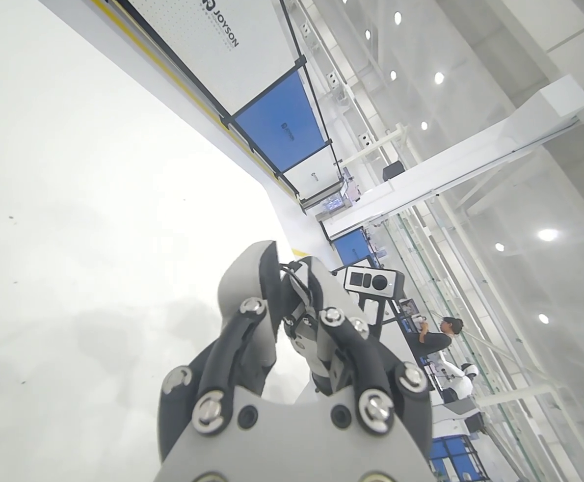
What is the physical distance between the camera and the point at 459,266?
4.898 metres

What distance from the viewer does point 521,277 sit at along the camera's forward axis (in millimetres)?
3808

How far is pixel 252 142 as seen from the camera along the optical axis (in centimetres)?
261.4

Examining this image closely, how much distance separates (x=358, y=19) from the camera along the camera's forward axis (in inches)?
190.50

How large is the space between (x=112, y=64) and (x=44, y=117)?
0.180 meters

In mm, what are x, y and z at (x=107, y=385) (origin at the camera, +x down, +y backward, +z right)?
(107, -155, -137)

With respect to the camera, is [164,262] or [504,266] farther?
[504,266]

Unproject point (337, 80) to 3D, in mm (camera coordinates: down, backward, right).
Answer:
(-3511, -5165, 1002)

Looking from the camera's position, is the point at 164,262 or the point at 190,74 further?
the point at 190,74

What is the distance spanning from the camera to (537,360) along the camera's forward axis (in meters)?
3.863

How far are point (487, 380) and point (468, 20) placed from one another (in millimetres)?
6233

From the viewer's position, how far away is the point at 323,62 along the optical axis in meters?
5.166

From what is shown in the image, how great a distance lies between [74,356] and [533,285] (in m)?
5.572

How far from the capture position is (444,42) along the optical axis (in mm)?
3446

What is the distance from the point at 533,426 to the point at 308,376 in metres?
6.358

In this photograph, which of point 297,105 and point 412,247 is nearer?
point 297,105

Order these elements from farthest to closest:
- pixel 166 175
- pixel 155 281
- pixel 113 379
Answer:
pixel 166 175
pixel 155 281
pixel 113 379

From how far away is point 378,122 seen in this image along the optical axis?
5333 millimetres

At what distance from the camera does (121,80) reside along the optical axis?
1.085ft

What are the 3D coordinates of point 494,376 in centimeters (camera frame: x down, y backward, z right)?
(285.1, -434.8, 429.8)

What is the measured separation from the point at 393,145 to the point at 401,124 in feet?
1.367

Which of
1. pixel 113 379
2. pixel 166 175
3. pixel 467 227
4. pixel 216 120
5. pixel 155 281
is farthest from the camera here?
pixel 467 227

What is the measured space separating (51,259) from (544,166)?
4523 millimetres
